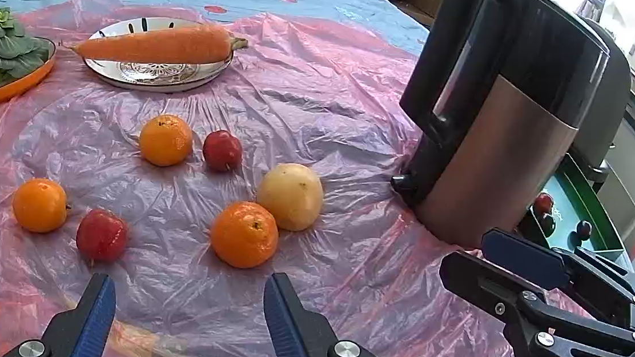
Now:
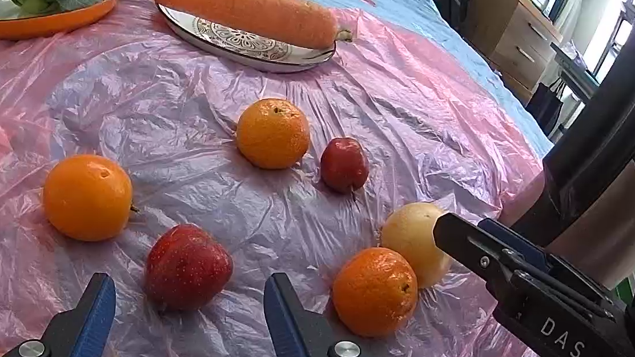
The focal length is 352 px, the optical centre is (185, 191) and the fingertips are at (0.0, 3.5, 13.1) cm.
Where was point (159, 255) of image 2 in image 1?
[81, 230]
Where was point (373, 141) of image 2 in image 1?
[255, 127]
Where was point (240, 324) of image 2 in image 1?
[142, 266]
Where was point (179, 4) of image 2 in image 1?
[99, 55]
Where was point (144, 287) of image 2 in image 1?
[78, 252]
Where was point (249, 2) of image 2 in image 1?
[151, 40]
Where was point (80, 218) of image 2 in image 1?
[35, 218]
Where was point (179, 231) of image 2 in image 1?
[92, 214]
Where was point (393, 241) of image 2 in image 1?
[260, 197]
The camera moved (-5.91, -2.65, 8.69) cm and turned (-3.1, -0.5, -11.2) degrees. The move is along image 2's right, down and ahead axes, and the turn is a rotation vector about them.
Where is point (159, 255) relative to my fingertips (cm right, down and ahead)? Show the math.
Match in image 1: (81, 230)
Lens distortion: too large to triangulate
Depth by eye ≈ 13.7 cm
Right of the camera = (x − centre x) × depth / focal length = (159 − 185) × 13.7 / 352 = -1.0 cm
Down from the camera = (y − centre y) × depth / focal length = (255 − 191) × 13.7 / 352 = 2.5 cm
Offset = (right, down, depth) − fingertips = (-1.0, 2.5, 13.7) − (0.0, 3.5, 13.1) = (-1.0, -1.0, 0.6) cm
Between the fingers? maybe
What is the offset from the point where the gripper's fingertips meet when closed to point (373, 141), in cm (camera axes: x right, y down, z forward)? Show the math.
Match in image 1: (255, 127)
Lens distortion: too large to triangulate
Depth by eye ≈ 23.3 cm
Right of the camera ≈ 14.0 cm
Down from the camera ≈ -3.7 cm
Offset = (right, down, depth) − fingertips = (14.0, -3.7, 23.3) − (0.0, 3.5, 13.1) = (14.0, -7.2, 10.2) cm
Between the fingers? no
